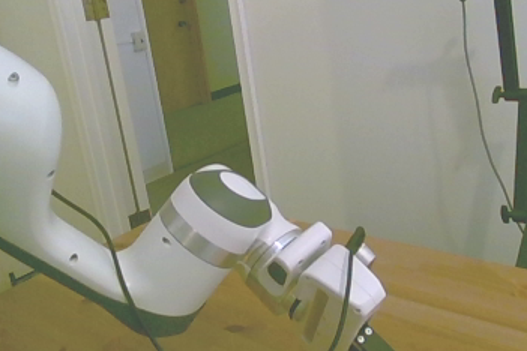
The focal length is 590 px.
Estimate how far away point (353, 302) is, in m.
0.53
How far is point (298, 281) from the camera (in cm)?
57.9
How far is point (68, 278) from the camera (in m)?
0.53
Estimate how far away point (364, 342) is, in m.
0.58
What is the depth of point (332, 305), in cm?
57.0
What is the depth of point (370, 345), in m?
0.59
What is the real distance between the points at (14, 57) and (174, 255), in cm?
22.8
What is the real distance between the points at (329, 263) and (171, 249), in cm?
15.0
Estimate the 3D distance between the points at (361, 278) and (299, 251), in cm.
6.5
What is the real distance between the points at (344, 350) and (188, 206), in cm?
22.7
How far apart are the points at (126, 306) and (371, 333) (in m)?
0.24
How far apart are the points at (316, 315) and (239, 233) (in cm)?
13.7
